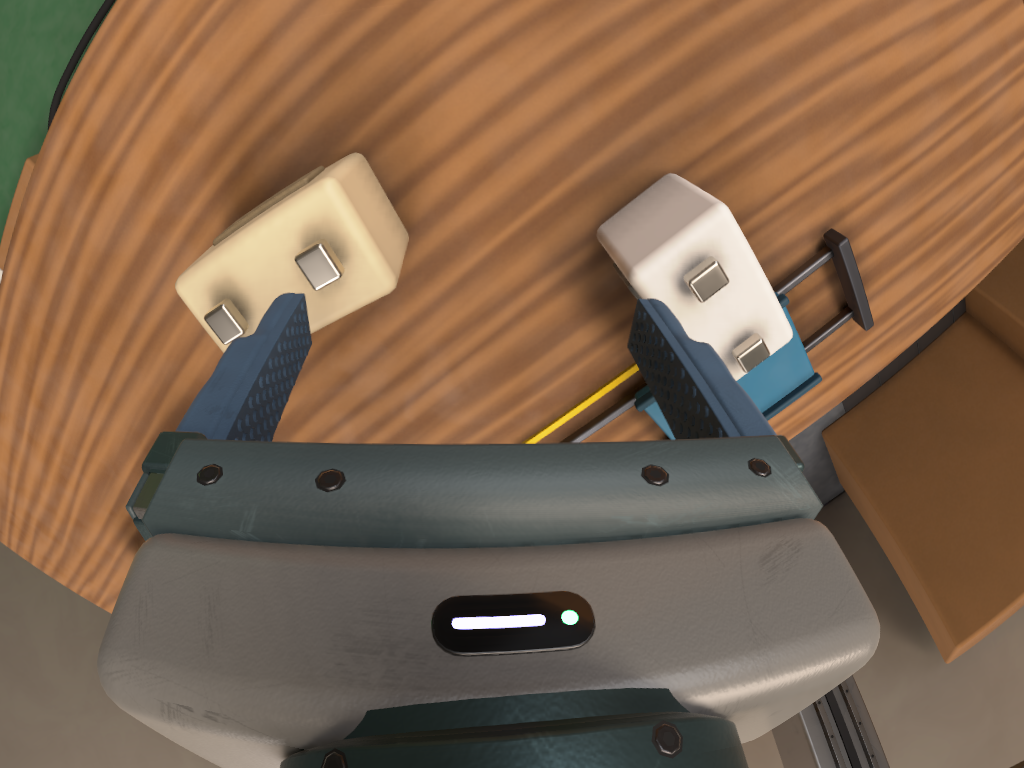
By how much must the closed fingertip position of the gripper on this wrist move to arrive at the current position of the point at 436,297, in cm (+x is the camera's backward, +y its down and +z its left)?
(-12.5, -3.0, 3.2)

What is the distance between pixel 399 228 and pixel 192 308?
11.3cm

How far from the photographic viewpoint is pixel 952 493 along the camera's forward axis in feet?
3.516

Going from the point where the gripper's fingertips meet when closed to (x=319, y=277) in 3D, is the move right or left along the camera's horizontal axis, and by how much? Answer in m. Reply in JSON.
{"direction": "left", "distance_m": 0.066}

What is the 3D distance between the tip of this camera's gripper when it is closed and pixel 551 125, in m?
0.138

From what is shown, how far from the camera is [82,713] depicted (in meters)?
1.320

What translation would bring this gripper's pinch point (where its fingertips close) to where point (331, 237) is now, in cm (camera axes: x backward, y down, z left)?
(-2.7, -3.9, 6.2)

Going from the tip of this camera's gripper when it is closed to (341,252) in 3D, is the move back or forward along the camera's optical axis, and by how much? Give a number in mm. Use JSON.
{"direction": "forward", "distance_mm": 32}

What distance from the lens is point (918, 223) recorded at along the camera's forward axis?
27.7 centimetres

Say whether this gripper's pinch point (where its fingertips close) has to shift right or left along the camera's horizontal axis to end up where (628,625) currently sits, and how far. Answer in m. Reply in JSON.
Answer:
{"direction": "right", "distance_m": 0.027}

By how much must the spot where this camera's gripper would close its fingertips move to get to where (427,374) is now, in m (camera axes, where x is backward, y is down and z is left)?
(-0.157, 0.016, 0.042)

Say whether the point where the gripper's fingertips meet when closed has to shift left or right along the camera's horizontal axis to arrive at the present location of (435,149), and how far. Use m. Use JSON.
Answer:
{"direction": "left", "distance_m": 0.027}

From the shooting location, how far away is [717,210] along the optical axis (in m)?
0.199

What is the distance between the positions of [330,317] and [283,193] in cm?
6.3

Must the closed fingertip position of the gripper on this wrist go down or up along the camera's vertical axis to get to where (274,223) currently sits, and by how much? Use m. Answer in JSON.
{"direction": "up", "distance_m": 0.045}

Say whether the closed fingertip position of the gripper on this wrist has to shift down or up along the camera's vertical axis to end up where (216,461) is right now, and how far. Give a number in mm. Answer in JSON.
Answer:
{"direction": "down", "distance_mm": 34}

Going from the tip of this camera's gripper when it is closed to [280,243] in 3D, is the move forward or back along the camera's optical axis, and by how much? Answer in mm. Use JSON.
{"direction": "forward", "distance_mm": 25}

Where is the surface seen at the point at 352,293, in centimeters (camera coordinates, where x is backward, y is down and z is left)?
(-20.5, -4.0, 7.0)

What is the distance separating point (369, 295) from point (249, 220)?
74 mm

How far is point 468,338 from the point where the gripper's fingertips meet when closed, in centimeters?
14.5
